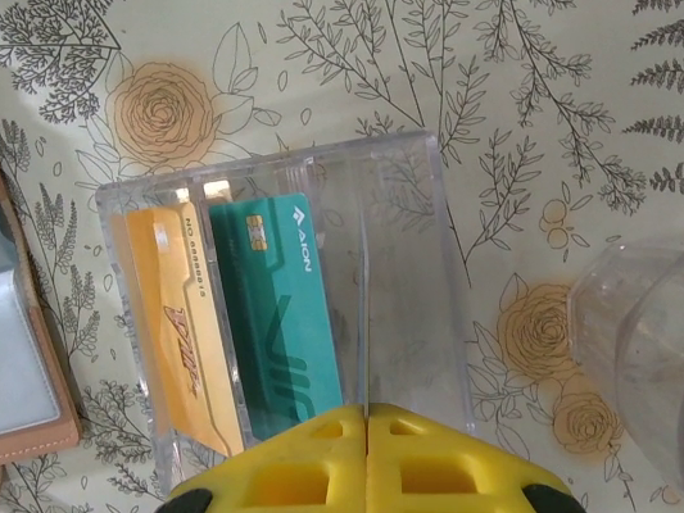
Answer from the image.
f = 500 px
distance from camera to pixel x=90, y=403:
0.210 metres.
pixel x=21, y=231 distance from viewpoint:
0.199 metres.
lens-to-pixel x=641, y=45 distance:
0.179 metres.
